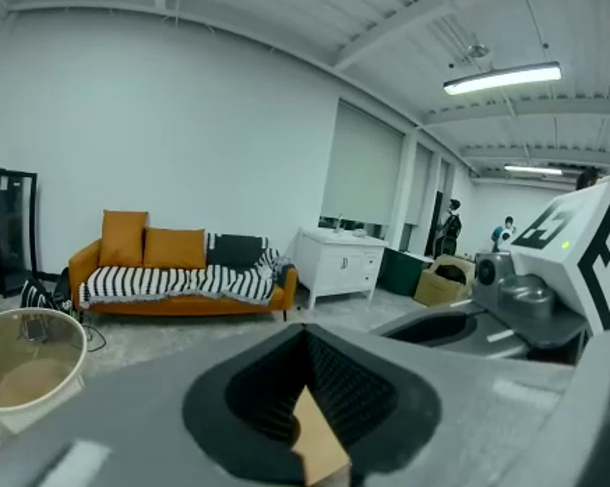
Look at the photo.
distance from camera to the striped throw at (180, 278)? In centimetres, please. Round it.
149 cm.
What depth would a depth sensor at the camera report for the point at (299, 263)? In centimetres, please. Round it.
242 cm.
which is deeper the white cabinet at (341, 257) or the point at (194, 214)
The white cabinet at (341, 257).
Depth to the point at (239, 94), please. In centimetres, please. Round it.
174 cm.
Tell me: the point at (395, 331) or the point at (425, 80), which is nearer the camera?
The point at (395, 331).
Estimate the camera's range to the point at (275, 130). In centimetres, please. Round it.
202 cm.
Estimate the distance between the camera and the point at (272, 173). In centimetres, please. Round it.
214 cm.
